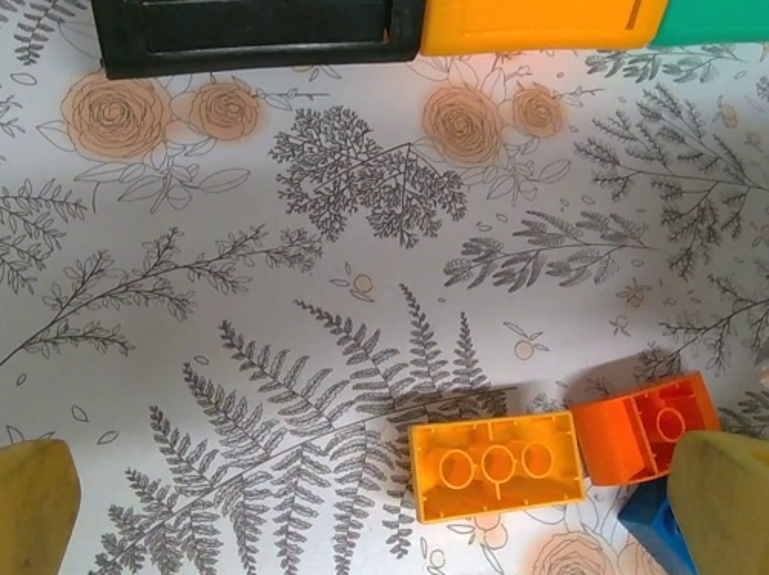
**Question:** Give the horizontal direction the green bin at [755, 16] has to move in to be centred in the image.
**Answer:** Left.

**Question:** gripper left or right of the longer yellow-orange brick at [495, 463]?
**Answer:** Left.

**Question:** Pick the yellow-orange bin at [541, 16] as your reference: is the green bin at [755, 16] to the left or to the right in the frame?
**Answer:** Right.

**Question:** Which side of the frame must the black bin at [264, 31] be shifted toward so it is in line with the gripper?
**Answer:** Right.

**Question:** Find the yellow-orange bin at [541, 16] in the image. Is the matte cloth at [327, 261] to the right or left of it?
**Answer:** Left.

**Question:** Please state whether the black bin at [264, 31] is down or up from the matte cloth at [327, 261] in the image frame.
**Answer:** Up.

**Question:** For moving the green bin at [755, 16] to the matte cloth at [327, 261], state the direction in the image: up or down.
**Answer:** Down.

